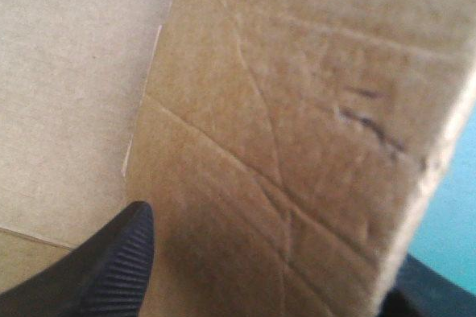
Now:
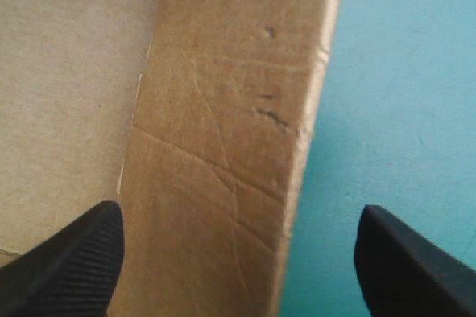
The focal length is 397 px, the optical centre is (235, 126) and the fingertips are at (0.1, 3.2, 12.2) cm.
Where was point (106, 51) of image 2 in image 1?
out of view
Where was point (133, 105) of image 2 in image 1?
[143, 64]
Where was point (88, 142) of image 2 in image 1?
[79, 103]
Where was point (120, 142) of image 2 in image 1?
[118, 106]
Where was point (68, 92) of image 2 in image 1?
[54, 35]
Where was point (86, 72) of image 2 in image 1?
[77, 11]
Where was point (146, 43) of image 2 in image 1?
out of view
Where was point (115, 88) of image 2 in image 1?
[115, 36]
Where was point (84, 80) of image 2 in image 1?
[75, 21]
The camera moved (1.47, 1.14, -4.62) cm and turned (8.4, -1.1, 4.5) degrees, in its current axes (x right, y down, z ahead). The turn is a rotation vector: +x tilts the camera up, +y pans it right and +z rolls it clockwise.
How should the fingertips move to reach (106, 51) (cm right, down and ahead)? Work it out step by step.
In image 1: out of view, so can't triangulate
Depth ≈ 19.6 cm
Right of the camera = (x − centre x) × depth ÷ focal length = (106 − 235) × 19.6 ÷ 397 = -6.4 cm
Down from the camera = (y − centre y) × depth ÷ focal length = (51 − 126) × 19.6 ÷ 397 = -3.7 cm
Offset = (right, down, depth) − fingertips = (-6.4, -3.7, 19.6) − (0.1, 3.2, 12.2) = (-6.5, -6.9, 7.4) cm
Is that point where the fingertips would close? no
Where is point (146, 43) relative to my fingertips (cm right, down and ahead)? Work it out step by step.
In image 1: out of view, so can't triangulate
Depth ≈ 19.6 cm
Right of the camera = (x − centre x) × depth ÷ focal length = (146 − 235) × 19.6 ÷ 397 = -4.4 cm
Down from the camera = (y − centre y) × depth ÷ focal length = (43 − 126) × 19.6 ÷ 397 = -4.1 cm
Offset = (right, down, depth) − fingertips = (-4.4, -4.1, 19.6) − (0.1, 3.2, 12.2) = (-4.5, -7.3, 7.4) cm
Is that point where the fingertips would close? no
